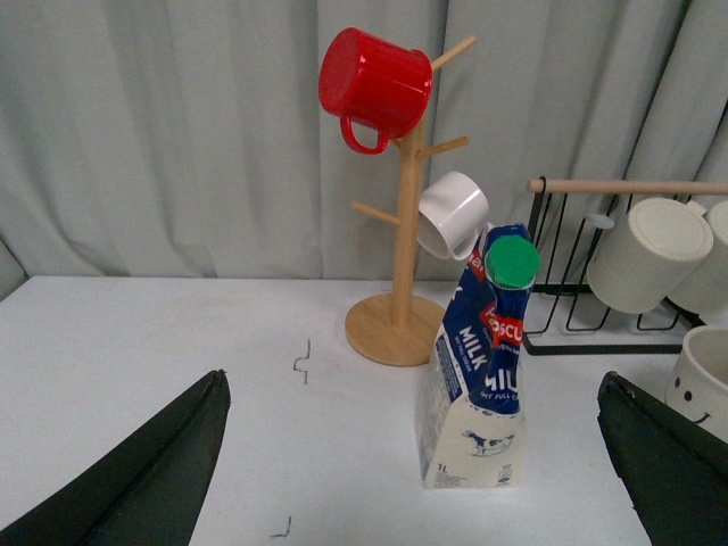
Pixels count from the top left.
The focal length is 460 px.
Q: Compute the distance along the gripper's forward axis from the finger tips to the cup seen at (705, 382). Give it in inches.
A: Roughly 7.3 inches ahead of the tips.
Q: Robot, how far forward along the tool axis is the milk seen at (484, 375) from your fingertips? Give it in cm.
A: Something like 13.9 centimeters.
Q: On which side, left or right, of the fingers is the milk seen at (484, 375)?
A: The milk seen at (484, 375)? right.
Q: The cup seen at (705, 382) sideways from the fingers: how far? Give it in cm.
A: Something like 25.7 centimeters right.
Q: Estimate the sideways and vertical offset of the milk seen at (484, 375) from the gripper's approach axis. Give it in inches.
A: Move the gripper 2.6 inches right and 4.9 inches down.
